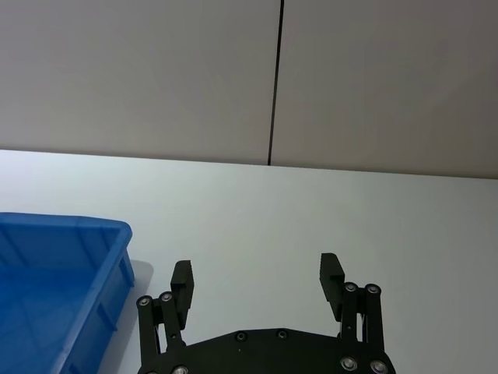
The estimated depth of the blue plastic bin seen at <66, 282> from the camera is 0.31 metres.
